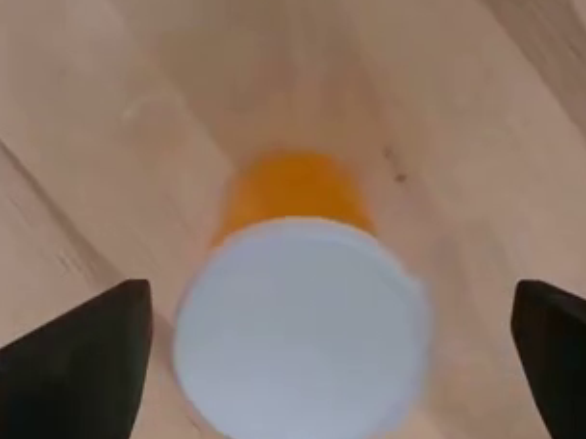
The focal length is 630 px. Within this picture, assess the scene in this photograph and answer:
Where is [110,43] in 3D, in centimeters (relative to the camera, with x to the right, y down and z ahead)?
(-4.6, -4.5, 15.6)

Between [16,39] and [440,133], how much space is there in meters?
0.112

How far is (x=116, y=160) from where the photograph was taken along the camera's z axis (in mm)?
166

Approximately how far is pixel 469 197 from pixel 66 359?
0.414ft

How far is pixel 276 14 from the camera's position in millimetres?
154

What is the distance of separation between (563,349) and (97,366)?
0.065m

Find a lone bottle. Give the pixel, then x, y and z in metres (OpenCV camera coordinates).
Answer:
(299, 318), at (0.001, 0.017, 0.108)

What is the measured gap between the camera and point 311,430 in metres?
0.114

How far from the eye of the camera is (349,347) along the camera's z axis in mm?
110

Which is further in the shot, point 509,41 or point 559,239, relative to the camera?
point 559,239

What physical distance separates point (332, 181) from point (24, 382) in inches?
4.22

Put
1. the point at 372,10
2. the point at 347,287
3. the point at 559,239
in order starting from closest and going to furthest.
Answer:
the point at 347,287, the point at 372,10, the point at 559,239

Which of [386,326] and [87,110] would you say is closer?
[386,326]

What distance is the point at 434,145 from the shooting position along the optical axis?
167 millimetres

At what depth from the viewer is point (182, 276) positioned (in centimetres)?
17.9

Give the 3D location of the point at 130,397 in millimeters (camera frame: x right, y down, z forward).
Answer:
(-25, 27, 94)

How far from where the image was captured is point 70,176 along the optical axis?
16.8 centimetres

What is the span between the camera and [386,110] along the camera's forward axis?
0.537 feet
